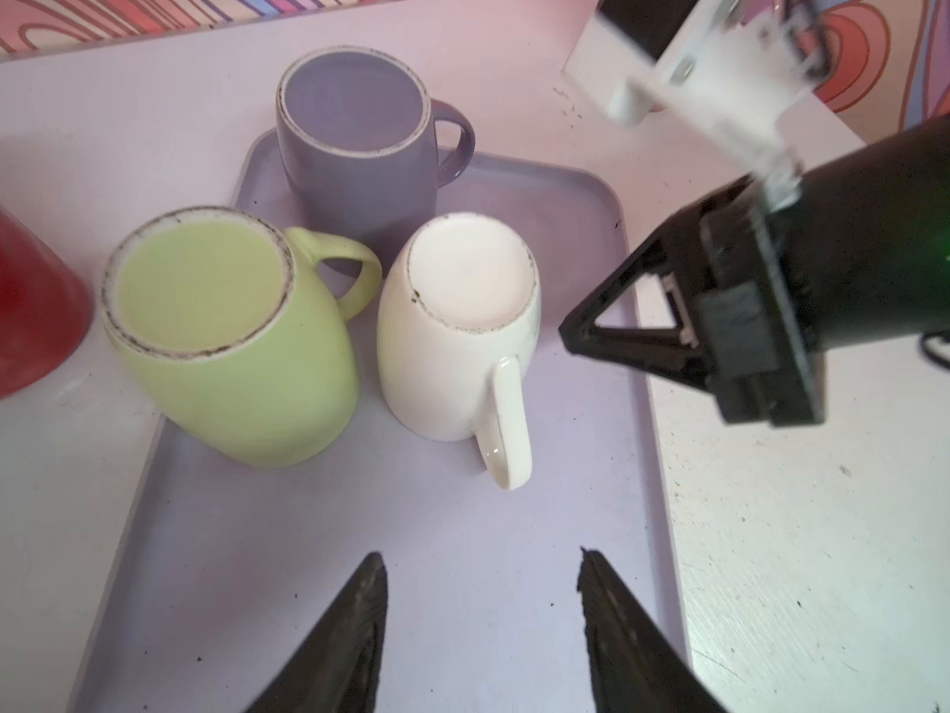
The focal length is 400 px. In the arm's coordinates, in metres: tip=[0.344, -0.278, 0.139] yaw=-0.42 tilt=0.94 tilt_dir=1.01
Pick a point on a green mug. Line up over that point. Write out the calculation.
Green mug: at (231, 345)
Spot straight below the gripper: (434, 572)
Gap right in the picture ~ -0.076 m
Gap up in the picture ~ 0.061 m
Picture right, in the arm's axes = (cos(yaw), sin(yaw)) = (cos(-0.42), sin(-0.42)) = (0.913, -0.408)
Picture up, in the arm's axes = (-sin(yaw), cos(yaw)) = (0.408, 0.913)
Move = gap right * picture right + gap up * picture up = -0.076 * (0.913, -0.408) + 0.061 * (0.408, 0.913) = (-0.045, 0.087) m
Target = tip + move = (0.344, -0.278) + (-0.045, 0.087) = (0.299, -0.191) m
Distance to move = sqrt((-0.045)**2 + 0.087**2) = 0.098 m
Lined up before moving (within 0.02 m)? 0.098 >= 0.02, so no
